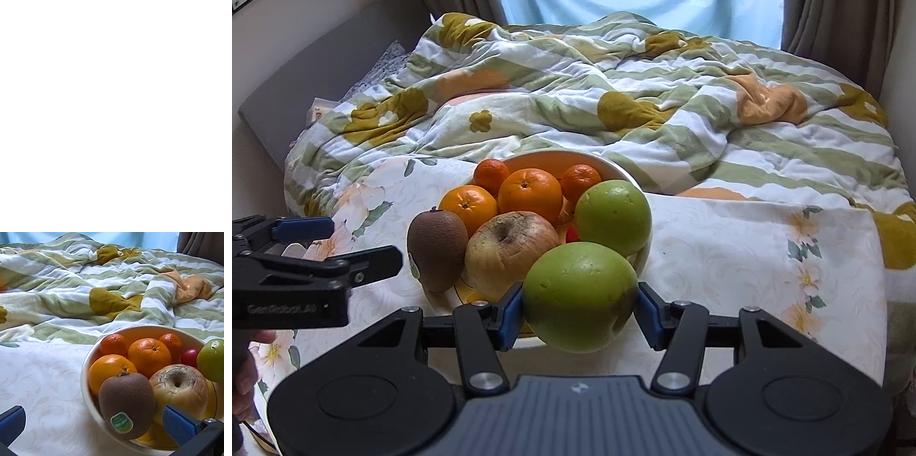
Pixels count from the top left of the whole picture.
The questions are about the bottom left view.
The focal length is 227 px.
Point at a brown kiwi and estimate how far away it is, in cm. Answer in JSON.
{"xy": [127, 405], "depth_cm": 19.1}
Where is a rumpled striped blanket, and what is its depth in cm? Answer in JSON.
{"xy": [63, 296], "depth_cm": 69.4}
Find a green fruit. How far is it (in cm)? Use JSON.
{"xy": [217, 360], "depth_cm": 23.5}
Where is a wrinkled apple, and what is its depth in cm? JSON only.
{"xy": [180, 390], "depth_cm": 20.7}
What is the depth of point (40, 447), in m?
0.229
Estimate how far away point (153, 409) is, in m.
0.201
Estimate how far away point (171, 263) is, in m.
0.976
